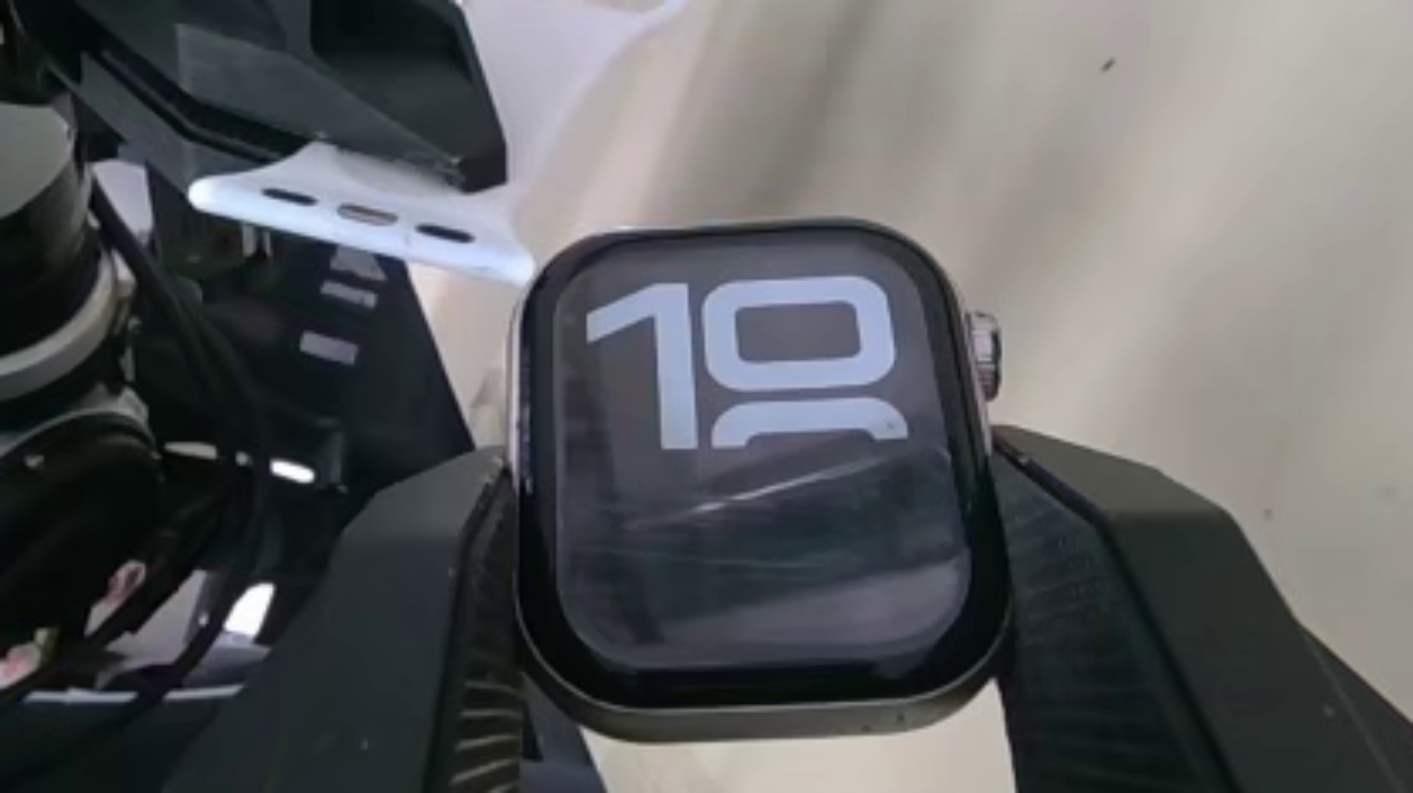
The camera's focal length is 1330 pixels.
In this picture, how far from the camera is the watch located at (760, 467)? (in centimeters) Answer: Roughly 9.5 cm.
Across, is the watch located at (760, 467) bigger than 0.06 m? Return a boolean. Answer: False
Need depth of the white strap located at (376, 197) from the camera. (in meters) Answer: Roughly 0.112 m.
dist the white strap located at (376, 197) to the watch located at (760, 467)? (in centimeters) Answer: Roughly 4.1 cm.
